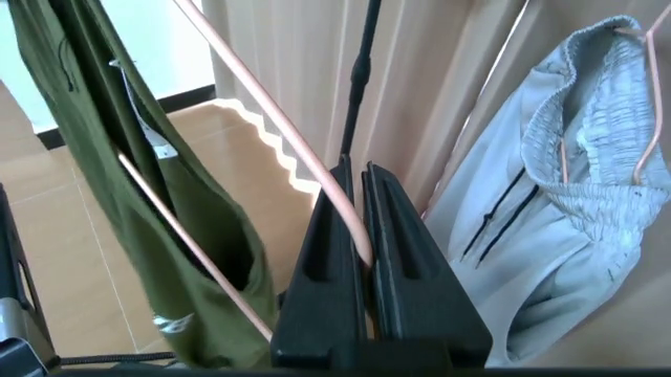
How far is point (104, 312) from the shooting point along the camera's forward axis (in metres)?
1.029

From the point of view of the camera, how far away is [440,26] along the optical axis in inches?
23.75

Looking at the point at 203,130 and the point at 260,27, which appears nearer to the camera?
the point at 260,27

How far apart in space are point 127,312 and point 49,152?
0.884 m

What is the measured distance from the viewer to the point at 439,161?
72.4cm

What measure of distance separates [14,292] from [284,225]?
3.407 feet

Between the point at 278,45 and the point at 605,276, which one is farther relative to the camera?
the point at 278,45

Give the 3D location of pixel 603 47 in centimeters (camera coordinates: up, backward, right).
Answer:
(14.7, -34.7, 27.7)

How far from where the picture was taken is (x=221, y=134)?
171.3 centimetres

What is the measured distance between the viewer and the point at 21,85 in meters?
1.277

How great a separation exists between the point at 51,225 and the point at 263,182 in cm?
79.4

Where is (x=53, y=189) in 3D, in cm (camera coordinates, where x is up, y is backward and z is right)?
(0.1, -131.2, -111.0)

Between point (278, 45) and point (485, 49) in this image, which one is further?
point (278, 45)

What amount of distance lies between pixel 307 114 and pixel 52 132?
116.0cm

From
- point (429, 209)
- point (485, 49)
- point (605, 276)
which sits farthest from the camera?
point (429, 209)

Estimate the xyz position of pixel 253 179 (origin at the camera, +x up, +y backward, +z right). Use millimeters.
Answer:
(44, -1543, -375)

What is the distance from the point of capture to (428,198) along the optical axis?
0.839 m

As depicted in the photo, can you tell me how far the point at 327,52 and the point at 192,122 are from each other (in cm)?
108.5

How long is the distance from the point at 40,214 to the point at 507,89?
156.4cm

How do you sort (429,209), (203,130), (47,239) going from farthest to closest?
(203,130) → (47,239) → (429,209)

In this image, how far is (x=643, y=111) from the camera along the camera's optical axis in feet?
0.989

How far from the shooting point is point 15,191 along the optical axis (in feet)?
4.259

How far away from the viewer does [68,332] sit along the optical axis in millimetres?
986
